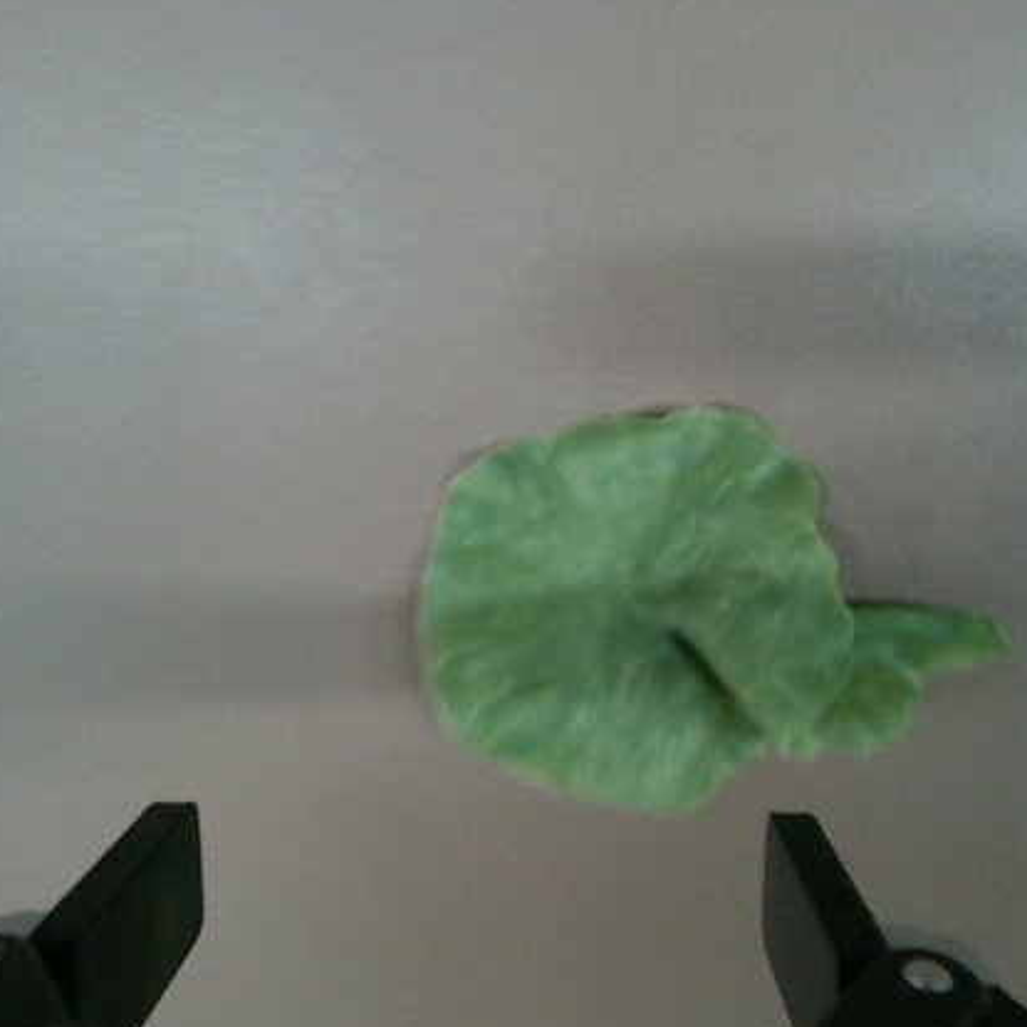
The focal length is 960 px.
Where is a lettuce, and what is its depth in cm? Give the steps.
Pixel: (624, 610)
Edge pixels: (632, 414), (747, 757)
Size in pixels = √((747 - 632)² + (757 - 414)²) = 362 px
True size ≈ 10.0 cm
Depth = focal length × true size / size in pixels = 960 × 10.0 / 362 = 26.5 cm
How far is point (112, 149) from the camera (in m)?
0.237
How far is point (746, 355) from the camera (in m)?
0.245
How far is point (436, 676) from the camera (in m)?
0.262
